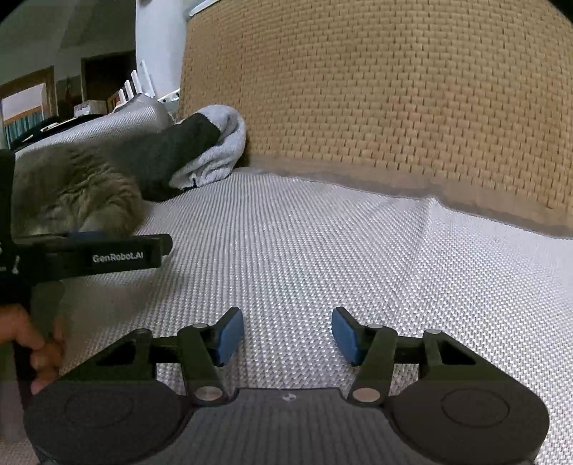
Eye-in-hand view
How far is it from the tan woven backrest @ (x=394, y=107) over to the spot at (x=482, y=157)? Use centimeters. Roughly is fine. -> Approximately 14 centimeters.
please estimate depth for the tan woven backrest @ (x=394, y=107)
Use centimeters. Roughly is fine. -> Approximately 30 centimeters.
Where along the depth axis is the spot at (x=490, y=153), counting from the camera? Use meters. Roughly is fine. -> Approximately 0.24 meters.
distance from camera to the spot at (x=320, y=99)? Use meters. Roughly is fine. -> Approximately 0.36 meters.
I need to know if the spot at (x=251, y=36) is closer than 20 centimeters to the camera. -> No.
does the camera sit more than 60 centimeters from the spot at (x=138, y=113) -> No.
